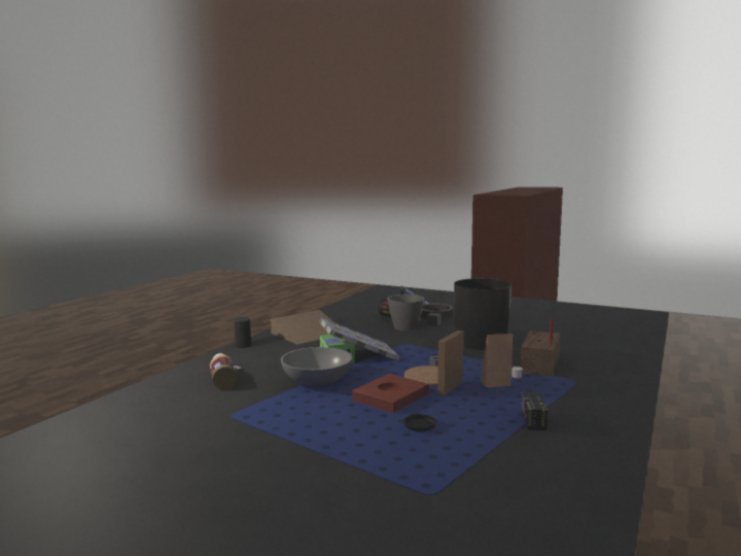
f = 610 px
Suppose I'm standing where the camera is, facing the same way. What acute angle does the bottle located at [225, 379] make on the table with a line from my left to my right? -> 72°
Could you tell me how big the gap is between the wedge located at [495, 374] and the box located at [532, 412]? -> 4.6 in
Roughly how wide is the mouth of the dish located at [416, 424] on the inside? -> 1.9 in
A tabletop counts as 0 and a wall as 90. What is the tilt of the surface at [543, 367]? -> 90°
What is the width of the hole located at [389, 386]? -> 1.7 in
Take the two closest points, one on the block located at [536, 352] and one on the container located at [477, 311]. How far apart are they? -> 2.6 in
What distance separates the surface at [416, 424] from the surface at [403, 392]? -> 3.8 in
